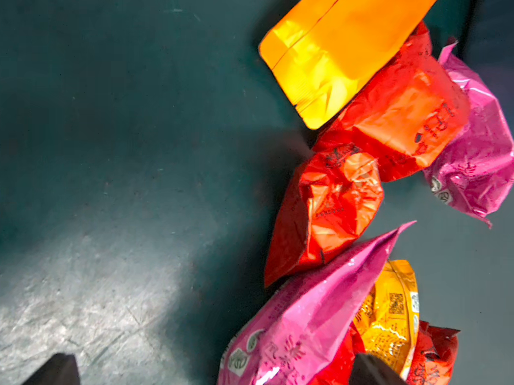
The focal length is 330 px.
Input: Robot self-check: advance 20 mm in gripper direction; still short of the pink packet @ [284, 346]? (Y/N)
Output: Y.
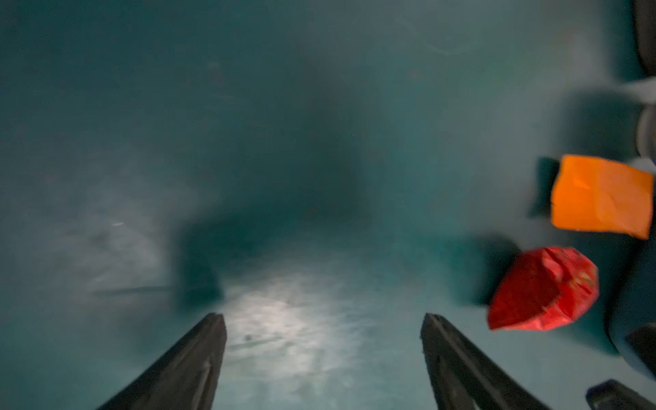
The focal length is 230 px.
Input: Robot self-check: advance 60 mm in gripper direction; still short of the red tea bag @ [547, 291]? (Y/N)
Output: N.
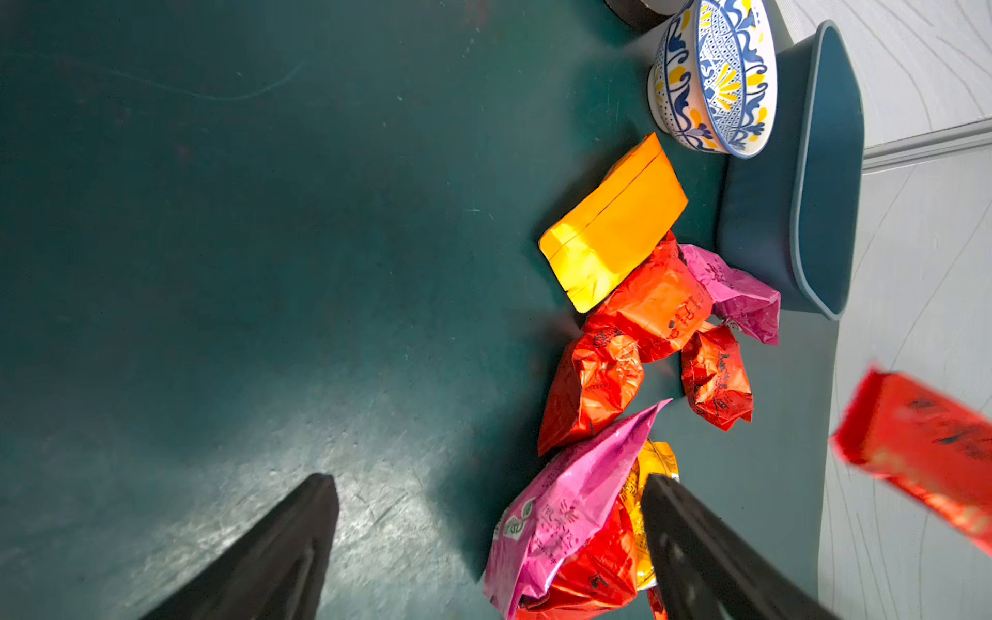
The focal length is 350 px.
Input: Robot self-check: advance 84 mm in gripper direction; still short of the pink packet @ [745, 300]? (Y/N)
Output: Y.
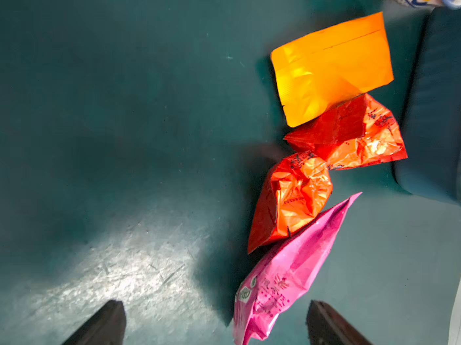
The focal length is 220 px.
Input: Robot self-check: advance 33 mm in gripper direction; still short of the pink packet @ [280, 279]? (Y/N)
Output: Y.
